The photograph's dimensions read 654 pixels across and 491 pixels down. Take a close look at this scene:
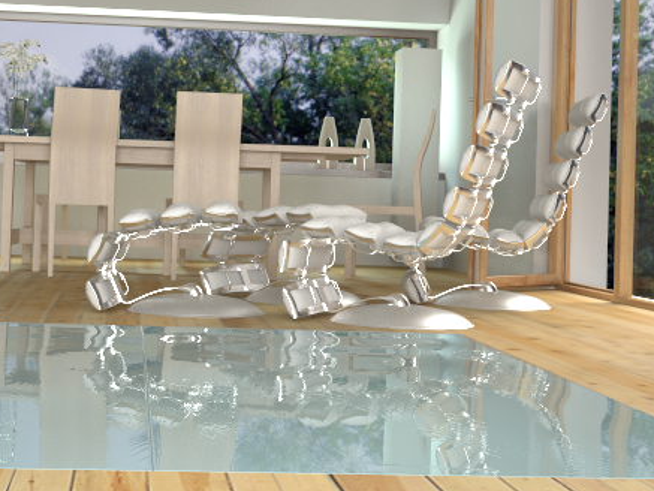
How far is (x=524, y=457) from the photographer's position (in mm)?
2434

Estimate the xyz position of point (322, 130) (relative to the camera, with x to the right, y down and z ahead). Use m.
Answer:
(-0.03, -0.84, 9.74)

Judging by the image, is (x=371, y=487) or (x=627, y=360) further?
(x=627, y=360)

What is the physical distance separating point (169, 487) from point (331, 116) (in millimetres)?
8132

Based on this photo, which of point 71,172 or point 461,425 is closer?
point 461,425

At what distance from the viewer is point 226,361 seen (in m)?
3.66

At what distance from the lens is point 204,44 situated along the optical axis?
9.91 meters

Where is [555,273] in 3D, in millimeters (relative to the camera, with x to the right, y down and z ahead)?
(1278, 150, 7547)

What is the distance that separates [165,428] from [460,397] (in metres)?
0.86

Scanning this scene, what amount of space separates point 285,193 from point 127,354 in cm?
592

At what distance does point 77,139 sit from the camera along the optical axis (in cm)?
710

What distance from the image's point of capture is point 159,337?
4203mm

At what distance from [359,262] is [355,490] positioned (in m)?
7.62

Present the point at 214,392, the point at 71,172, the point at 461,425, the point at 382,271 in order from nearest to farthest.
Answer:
the point at 461,425 < the point at 214,392 < the point at 71,172 < the point at 382,271

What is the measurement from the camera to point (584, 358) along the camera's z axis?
13.5 ft

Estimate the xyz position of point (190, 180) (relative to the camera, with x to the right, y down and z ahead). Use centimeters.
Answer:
(-74, -35, 714)

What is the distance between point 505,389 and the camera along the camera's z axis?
332 cm

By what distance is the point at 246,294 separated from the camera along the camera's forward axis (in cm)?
629

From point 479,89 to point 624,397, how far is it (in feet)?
12.4

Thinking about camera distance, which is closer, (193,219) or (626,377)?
(626,377)

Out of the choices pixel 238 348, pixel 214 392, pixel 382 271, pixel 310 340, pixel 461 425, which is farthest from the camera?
pixel 382 271

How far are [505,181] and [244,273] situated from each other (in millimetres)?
1682

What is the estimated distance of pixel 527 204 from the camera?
728cm
